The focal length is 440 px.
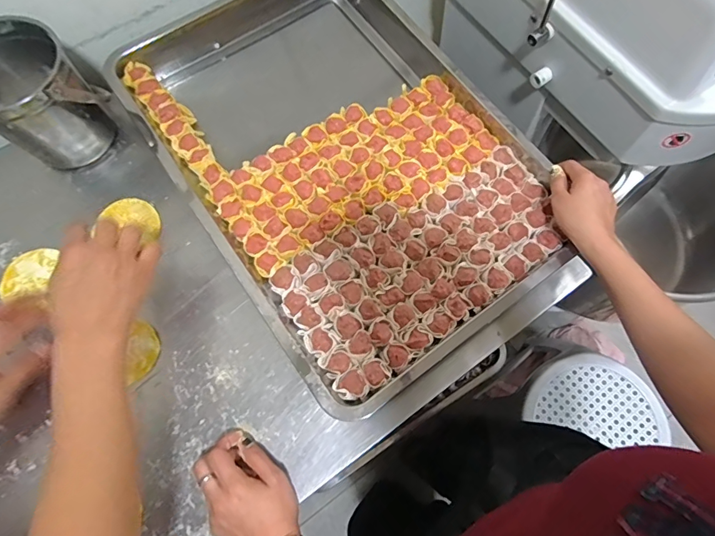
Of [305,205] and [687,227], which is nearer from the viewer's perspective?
[305,205]

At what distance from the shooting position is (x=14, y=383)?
0.485 meters

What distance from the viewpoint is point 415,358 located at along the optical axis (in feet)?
1.611

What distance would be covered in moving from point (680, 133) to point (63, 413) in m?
0.750

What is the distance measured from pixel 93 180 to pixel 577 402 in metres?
0.870

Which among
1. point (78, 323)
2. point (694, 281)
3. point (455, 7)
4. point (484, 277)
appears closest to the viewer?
point (78, 323)

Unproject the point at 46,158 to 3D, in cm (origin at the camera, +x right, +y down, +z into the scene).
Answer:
(-39.2, -14.2, 61.4)

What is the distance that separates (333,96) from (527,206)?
0.322 metres

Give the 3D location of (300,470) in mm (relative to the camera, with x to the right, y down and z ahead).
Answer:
(-58, 218, 490)

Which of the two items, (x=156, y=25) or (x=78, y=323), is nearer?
(x=78, y=323)

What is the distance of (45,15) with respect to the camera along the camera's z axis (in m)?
0.585

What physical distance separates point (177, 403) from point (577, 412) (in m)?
0.679

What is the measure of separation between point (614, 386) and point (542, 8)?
2.185 ft

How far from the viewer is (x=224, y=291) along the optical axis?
568mm

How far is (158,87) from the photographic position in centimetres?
62.7

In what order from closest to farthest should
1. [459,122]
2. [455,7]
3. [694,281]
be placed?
1. [459,122]
2. [455,7]
3. [694,281]

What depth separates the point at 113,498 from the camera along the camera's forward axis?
1.270 ft

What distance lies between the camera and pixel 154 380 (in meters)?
0.529

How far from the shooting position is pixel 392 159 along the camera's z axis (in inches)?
22.39

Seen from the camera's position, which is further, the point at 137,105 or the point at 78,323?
the point at 137,105

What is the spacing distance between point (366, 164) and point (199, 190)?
21.4cm

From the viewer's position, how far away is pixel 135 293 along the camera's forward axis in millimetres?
462

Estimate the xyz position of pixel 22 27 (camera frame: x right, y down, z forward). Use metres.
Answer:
(-0.386, -0.283, 0.561)
